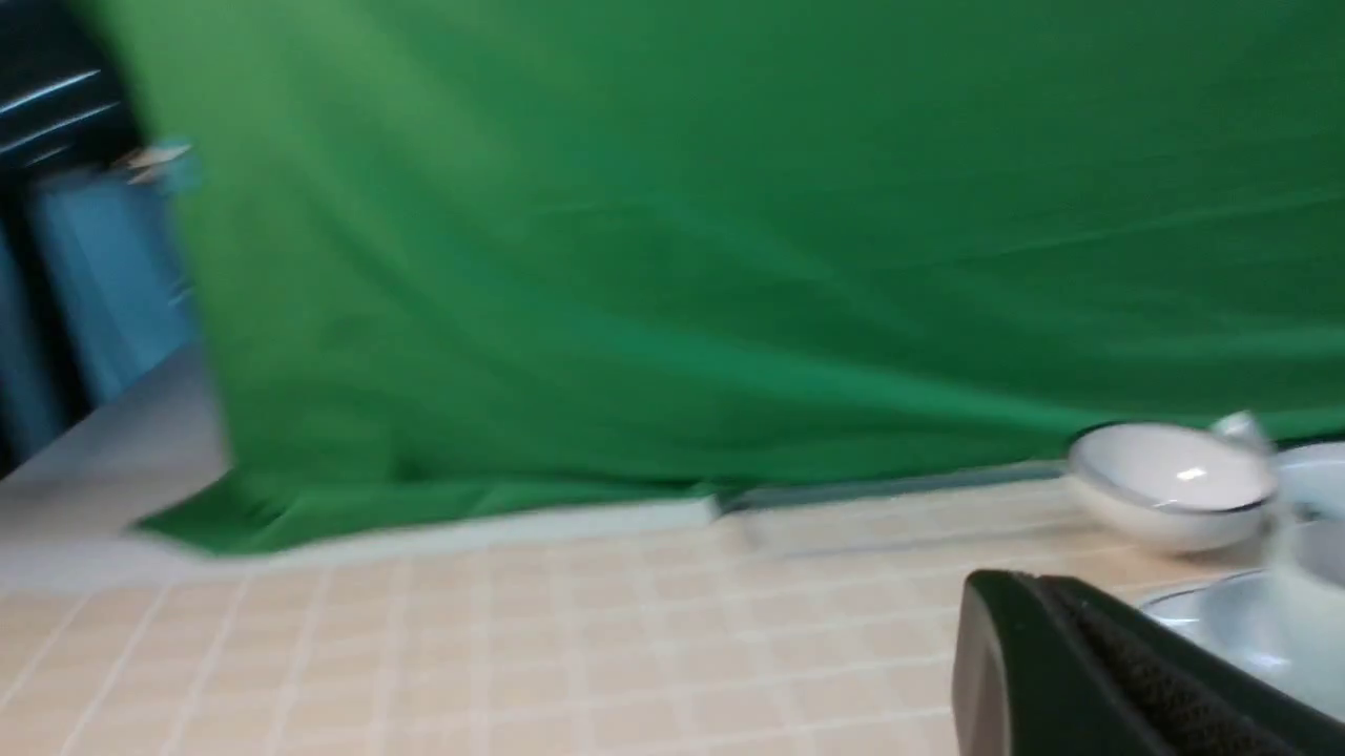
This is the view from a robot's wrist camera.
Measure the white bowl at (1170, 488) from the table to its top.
0.053 meters
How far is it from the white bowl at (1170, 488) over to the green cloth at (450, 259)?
0.480 meters
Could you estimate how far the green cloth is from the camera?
0.618 meters
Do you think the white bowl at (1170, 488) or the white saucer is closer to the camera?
the white saucer
